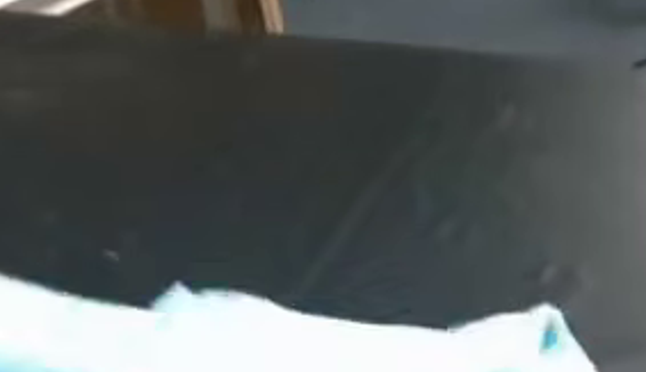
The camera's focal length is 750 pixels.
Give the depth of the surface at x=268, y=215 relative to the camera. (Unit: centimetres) 42.3 cm
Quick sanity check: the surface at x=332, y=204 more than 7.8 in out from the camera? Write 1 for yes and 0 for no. 1
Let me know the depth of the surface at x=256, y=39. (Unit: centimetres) 64.9 cm
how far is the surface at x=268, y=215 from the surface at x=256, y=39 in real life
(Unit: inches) 10.4 in
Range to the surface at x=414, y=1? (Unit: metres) 3.251 m
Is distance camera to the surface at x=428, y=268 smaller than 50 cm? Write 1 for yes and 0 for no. 1
